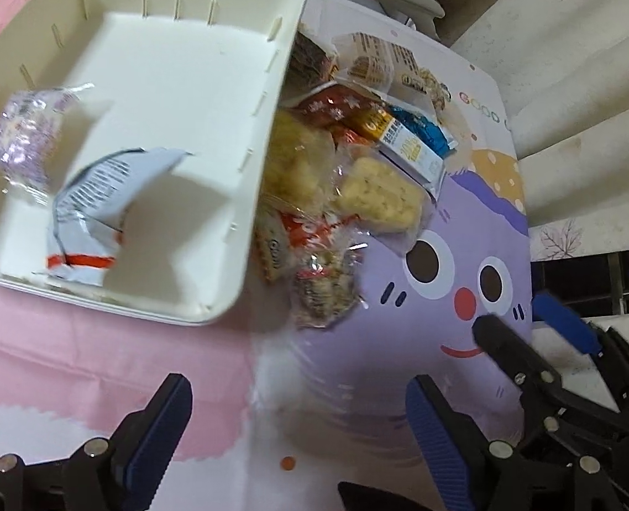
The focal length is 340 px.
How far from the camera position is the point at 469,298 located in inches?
12.71

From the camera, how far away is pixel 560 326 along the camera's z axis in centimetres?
17.5

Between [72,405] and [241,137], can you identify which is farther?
[241,137]

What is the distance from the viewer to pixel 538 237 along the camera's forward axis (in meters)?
0.384

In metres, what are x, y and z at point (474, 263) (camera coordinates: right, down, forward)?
(0.171, 0.005, 0.336)

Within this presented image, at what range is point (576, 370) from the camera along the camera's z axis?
346 millimetres

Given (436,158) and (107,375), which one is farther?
(436,158)

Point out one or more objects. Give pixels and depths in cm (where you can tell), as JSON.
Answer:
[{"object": "nut packet", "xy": [325, 287], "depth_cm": 23.0}, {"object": "clear purple-printed packet", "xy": [20, 137]}, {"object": "white plastic bin", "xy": [164, 281], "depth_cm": 22.4}]

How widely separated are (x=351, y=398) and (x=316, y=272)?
4.31 inches

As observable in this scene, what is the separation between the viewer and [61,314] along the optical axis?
0.192 metres

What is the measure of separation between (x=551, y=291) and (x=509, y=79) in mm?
385

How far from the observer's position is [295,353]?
0.247m

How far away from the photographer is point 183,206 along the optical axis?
241mm

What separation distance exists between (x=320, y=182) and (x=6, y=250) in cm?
25.3

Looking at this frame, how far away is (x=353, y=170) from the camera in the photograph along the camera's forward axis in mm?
265

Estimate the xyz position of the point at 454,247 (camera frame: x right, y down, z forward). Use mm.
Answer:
(144, -11, 330)

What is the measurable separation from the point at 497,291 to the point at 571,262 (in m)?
0.114
